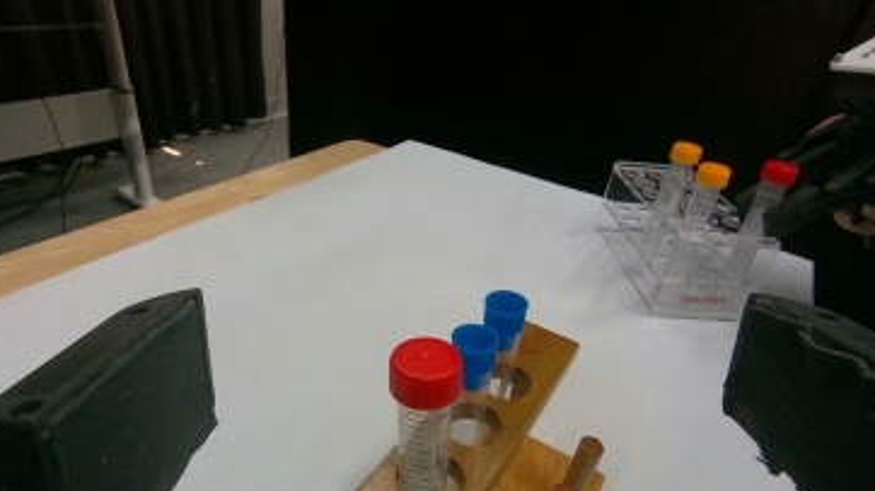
### How wide do my fingers need to spread to hold the red cap seen at [426, 356] in centimeters? Number only.
2.0

### Please report the distance between the lens and the red cap seen at [426, 356]. Measure in centimeters. Number only.
15.2

